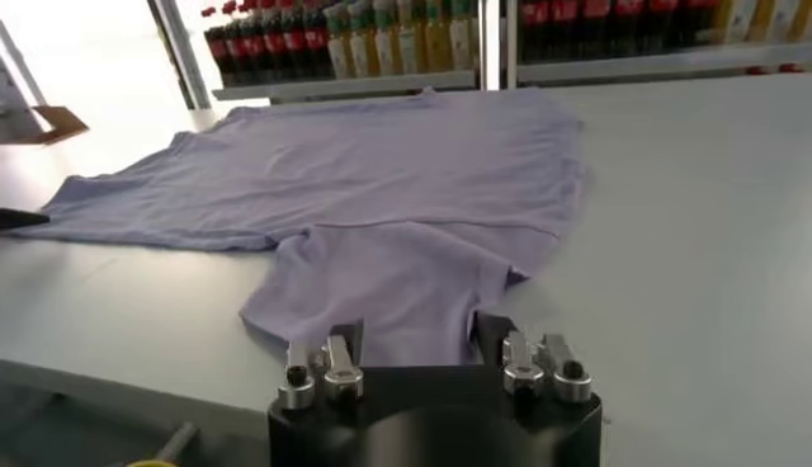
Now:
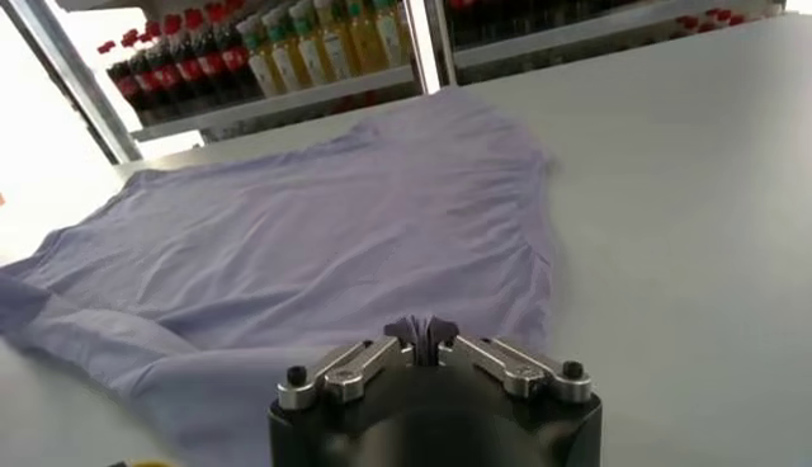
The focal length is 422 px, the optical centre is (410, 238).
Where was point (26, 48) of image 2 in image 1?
[139, 4]
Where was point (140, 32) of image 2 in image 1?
[238, 3]
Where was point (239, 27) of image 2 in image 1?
[325, 11]
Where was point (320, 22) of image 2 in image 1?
[399, 18]
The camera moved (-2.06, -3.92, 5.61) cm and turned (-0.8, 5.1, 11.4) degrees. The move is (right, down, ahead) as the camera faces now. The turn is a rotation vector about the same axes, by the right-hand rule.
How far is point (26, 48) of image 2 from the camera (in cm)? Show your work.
Match in image 1: (139, 4)
Lens distortion: small
Corrected for the turn = (139, 4) rotated by (0.8, -5.1, -11.4) degrees = (34, 46)
Parallax in x = 34 - 26 = 8 px, too small to triangulate
Depth ≈ 178.3 cm
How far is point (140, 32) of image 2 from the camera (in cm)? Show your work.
Match in image 1: (238, 3)
Lens distortion: small
Corrected for the turn = (238, 3) rotated by (0.8, -5.1, -11.4) degrees = (144, 29)
Parallax in x = 144 - 140 = 4 px, too small to triangulate
Depth ≈ 123.0 cm
